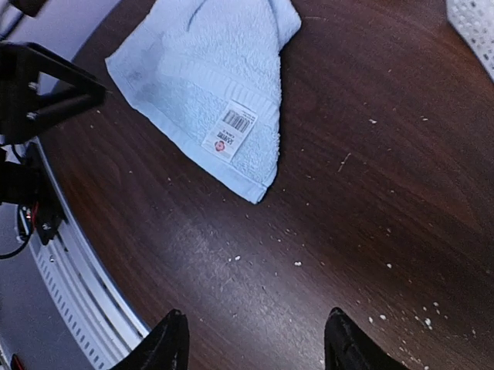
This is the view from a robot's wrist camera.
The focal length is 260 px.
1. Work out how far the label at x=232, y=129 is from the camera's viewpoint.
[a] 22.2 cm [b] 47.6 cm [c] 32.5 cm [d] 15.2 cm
a
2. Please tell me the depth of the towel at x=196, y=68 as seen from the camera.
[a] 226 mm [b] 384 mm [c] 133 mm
a
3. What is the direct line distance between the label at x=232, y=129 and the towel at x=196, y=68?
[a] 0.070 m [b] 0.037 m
a
